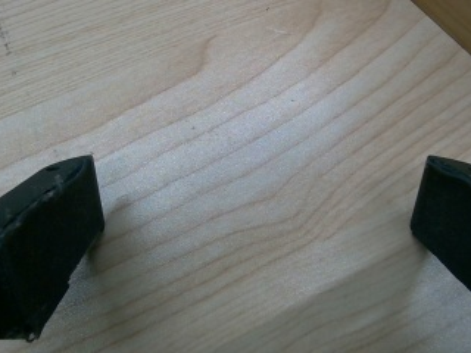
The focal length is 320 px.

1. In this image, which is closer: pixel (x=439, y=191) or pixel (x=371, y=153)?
pixel (x=439, y=191)
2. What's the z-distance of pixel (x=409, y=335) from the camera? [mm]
83 mm
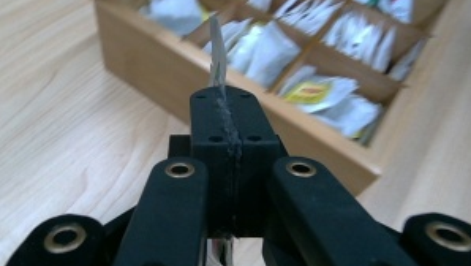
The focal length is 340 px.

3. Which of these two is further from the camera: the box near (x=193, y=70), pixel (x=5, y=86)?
pixel (x=5, y=86)
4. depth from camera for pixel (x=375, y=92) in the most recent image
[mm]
258 mm
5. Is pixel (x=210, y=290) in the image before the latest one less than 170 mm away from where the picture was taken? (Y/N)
Y
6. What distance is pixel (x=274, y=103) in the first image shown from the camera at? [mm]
110 mm
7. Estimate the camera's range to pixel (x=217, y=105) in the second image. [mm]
117 mm
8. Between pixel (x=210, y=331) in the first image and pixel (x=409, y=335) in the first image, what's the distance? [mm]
52 mm
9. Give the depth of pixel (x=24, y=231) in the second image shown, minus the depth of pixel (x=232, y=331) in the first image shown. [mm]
130 mm
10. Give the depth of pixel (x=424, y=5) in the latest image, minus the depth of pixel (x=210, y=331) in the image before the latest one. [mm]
251 mm
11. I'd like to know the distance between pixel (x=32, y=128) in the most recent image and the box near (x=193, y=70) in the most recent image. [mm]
140 mm
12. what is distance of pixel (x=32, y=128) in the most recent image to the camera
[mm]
255 mm
